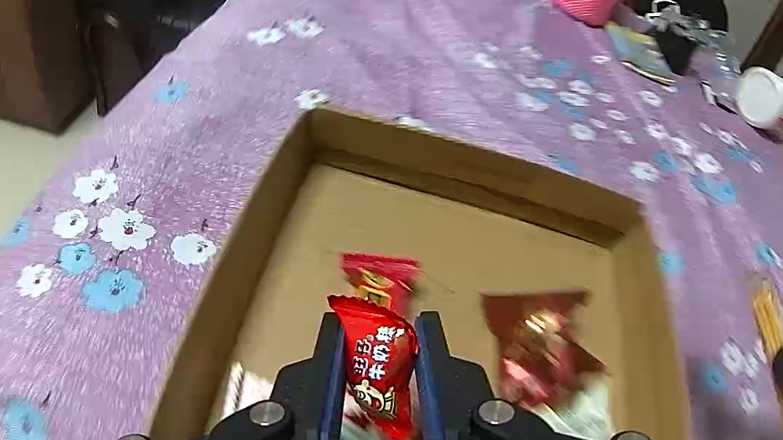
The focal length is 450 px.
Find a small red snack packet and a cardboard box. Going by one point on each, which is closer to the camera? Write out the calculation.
Small red snack packet: pixel (382, 278), depth ≈ 19.3 cm
Cardboard box: pixel (488, 222), depth ≈ 25.1 cm
Depths: 19.3 < 25.1
Closer: small red snack packet
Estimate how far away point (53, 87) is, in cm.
103.4
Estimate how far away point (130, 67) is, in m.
1.10
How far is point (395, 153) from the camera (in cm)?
23.9
